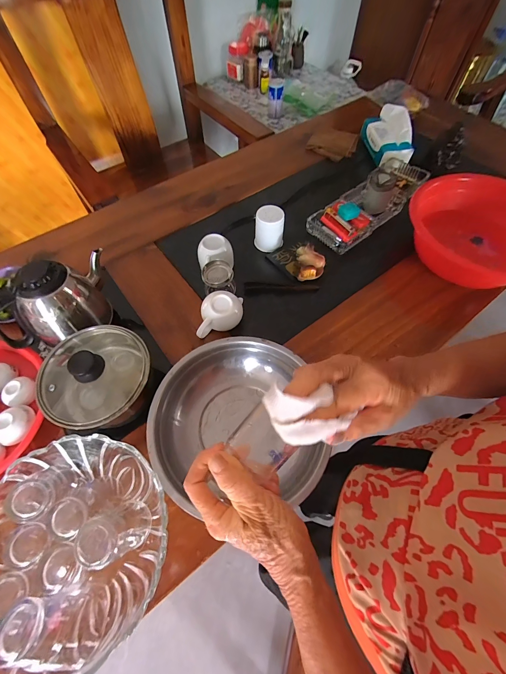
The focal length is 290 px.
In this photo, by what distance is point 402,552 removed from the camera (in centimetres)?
28.1

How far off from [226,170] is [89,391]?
27.47 inches

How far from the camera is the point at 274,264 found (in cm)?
65.8

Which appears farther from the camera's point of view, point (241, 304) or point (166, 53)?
point (166, 53)

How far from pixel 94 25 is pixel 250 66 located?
2.120 ft

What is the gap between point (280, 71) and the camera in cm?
136.0

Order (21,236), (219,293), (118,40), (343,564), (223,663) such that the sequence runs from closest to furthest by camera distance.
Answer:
(343,564)
(219,293)
(223,663)
(118,40)
(21,236)

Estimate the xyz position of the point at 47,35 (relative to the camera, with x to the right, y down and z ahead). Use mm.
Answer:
(-724, -1064, 1024)

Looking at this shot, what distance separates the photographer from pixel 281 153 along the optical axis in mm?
848

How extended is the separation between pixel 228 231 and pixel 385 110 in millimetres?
579

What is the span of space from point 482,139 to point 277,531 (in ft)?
3.727

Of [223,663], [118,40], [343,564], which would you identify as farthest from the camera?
[118,40]

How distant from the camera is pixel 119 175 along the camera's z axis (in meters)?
1.242

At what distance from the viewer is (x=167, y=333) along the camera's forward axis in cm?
57.1

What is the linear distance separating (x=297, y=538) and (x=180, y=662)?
1002 mm

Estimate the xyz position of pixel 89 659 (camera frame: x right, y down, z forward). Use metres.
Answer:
(-0.164, 0.324, 0.291)

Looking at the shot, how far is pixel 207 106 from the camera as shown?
1146 mm

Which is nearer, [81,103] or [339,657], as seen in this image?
[339,657]

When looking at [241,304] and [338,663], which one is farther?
[241,304]

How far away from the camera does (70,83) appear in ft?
3.812

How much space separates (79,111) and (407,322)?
61.03 inches

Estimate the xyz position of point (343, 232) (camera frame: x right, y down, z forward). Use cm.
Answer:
(20.5, -23.8, 65.7)

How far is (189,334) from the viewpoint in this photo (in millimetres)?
564
